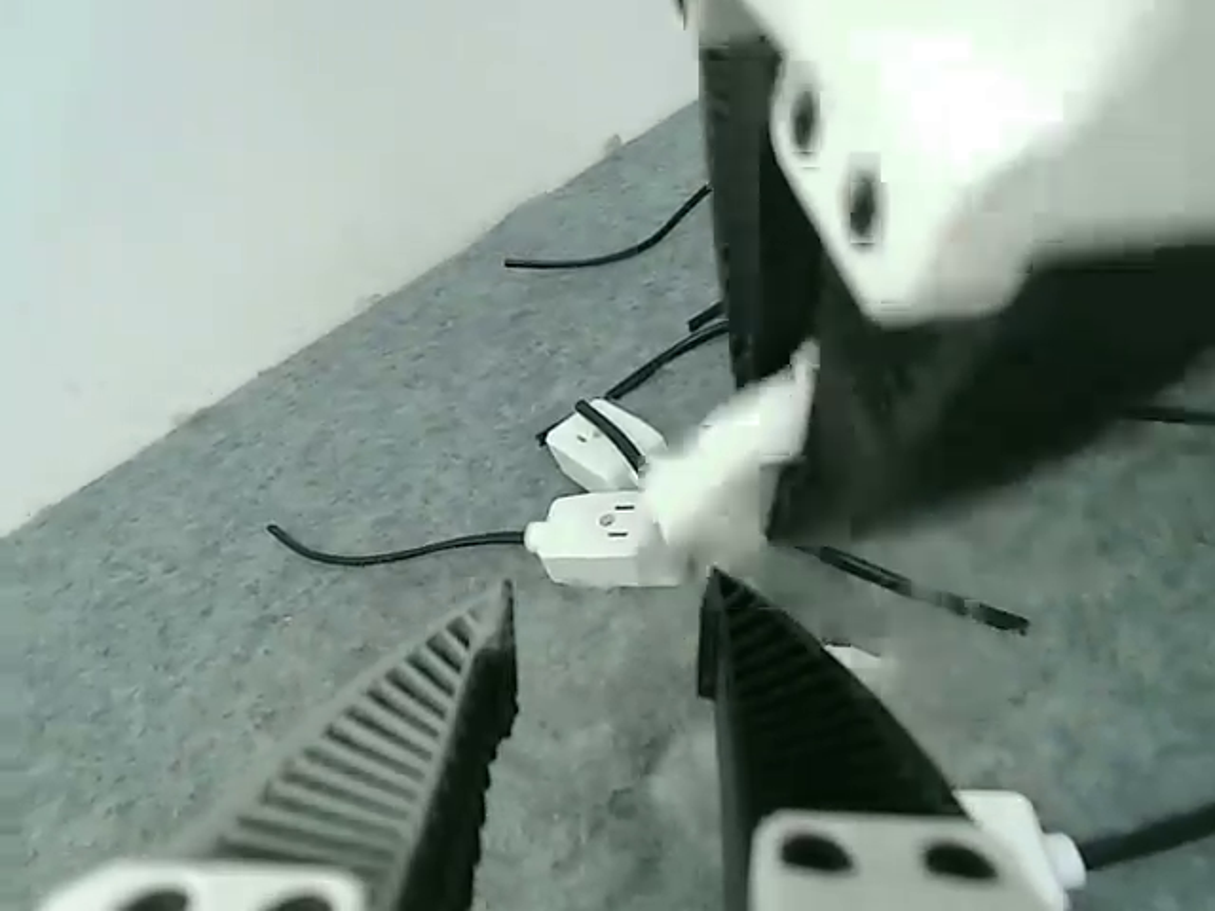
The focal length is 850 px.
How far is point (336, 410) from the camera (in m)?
0.427
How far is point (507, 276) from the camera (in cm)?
48.2
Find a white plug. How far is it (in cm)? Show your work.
Position in the image: (597, 539)
Edge pixels: (607, 492), (607, 587)
Size in the image = 587 - 492 = 95 px
True size: about 3.3 cm
Depth = focal length * true size / size in the image = 850 * 3.3 / 95 = 29.5 cm
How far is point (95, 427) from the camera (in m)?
0.432
